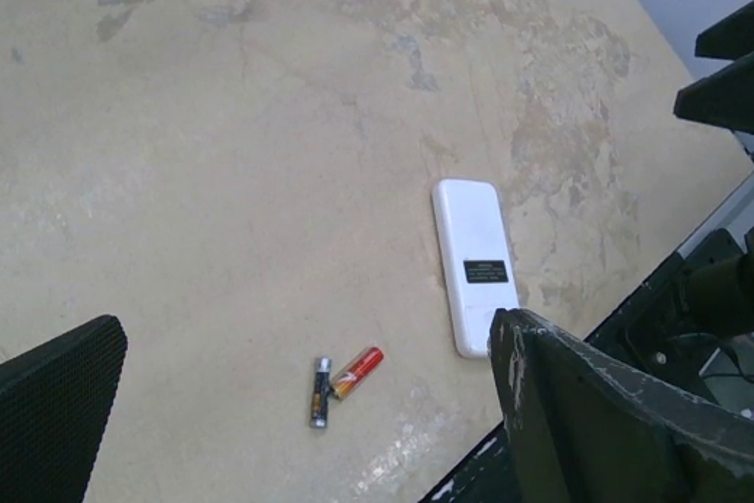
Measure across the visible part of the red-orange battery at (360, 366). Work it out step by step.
True size ~ 4.2 cm
Edges: (333, 394), (378, 349)
Apparent size = sqrt((378 - 333)**2 + (394 - 349)**2) = 64 px
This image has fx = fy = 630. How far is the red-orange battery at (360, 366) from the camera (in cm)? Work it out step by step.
Distance from the camera = focal length * true size / apparent size = 630 * 4.2 / 64 = 41.3 cm
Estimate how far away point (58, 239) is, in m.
0.357
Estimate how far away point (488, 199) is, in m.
0.480
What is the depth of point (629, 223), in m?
0.565
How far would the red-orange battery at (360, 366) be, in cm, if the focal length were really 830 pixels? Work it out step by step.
Distance from the camera = focal length * true size / apparent size = 830 * 4.2 / 64 = 54.5 cm
